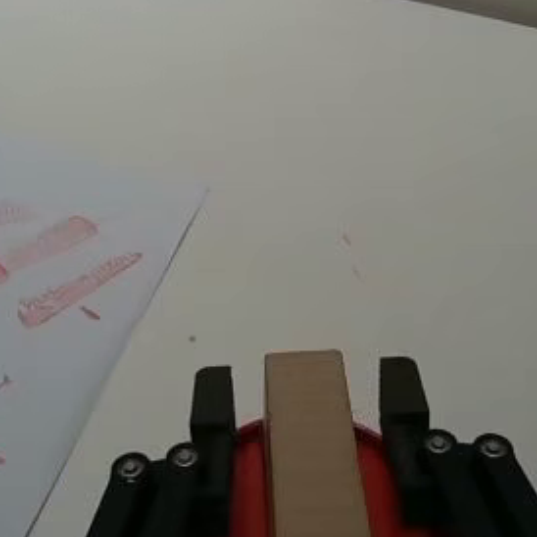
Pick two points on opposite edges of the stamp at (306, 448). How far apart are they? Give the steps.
Actual size ≈ 1.7 cm
Opposite edges: (266, 453), (355, 444)
Size in pixels = sqrt((355 - 266)^2 + (453 - 444)^2) = 89 px
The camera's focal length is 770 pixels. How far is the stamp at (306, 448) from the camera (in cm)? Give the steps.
Distance from the camera = focal length * actual size / size in pixels = 770 * 1.7 / 89 = 14.7 cm
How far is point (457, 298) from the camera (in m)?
0.261
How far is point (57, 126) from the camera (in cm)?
29.8
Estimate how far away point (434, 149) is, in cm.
31.1
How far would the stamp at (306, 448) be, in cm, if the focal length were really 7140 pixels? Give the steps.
Distance from the camera = focal length * actual size / size in pixels = 7140 * 1.7 / 89 = 136.4 cm
